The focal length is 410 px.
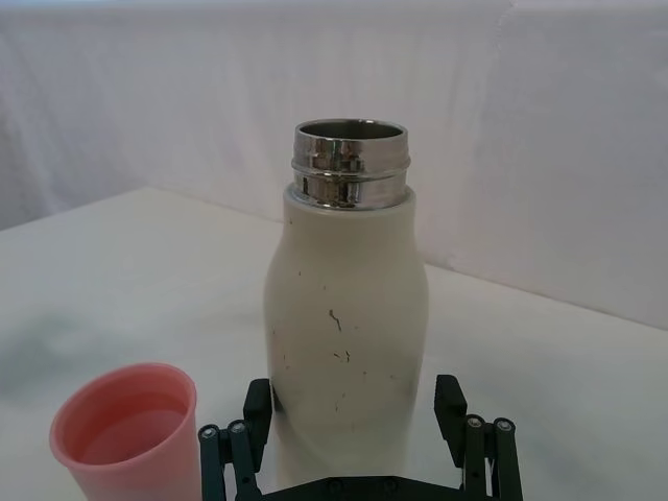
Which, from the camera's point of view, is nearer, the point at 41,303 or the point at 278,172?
the point at 41,303

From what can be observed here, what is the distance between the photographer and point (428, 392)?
0.33 meters

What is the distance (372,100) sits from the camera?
1.520 feet

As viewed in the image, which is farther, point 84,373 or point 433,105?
point 433,105

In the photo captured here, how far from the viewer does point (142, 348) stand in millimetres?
378

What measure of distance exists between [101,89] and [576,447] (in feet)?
2.72

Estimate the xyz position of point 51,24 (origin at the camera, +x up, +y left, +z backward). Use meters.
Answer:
(0.401, 0.492, -0.702)

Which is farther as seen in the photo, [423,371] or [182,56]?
[182,56]

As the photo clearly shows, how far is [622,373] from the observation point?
357mm

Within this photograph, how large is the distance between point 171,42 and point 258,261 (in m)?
0.34

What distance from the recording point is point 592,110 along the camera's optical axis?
0.36m

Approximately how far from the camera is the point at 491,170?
42.8 cm

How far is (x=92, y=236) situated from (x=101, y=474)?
0.50 meters

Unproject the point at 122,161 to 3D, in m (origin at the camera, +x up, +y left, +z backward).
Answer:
(0.179, 0.401, -0.763)

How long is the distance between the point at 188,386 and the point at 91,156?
30.15 inches

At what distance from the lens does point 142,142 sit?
71.0 centimetres

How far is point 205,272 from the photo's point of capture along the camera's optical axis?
503 millimetres

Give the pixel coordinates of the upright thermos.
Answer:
[344,325]
